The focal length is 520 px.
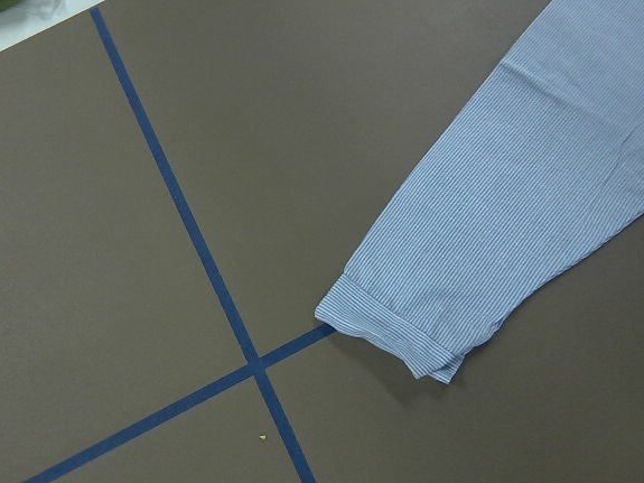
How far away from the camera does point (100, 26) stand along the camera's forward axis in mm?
515

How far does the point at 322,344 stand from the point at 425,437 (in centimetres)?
10.3

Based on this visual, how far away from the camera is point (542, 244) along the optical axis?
425mm

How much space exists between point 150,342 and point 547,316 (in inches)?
12.51

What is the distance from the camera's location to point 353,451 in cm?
39.4

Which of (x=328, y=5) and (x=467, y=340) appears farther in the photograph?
(x=328, y=5)

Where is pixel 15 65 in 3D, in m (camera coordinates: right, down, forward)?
(-0.305, -0.175, 0.510)

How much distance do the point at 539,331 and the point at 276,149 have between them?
0.265 m

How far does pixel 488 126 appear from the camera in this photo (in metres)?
0.456

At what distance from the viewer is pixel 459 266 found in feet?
1.386

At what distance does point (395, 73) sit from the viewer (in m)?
0.478

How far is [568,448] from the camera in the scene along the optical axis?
0.385 metres

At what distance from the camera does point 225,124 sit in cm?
47.5

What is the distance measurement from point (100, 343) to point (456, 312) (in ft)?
0.955

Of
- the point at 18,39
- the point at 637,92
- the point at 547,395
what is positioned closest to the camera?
the point at 547,395

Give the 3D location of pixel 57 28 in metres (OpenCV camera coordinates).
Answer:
(-0.267, -0.215, 0.518)

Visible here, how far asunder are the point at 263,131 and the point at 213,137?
4.7cm

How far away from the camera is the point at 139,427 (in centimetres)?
40.9

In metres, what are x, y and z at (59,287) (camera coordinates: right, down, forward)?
(-0.225, 0.039, 0.444)

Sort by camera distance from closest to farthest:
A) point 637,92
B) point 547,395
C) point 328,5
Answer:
point 547,395 → point 637,92 → point 328,5

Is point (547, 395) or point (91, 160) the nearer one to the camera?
point (547, 395)

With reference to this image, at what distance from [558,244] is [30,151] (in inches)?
18.69
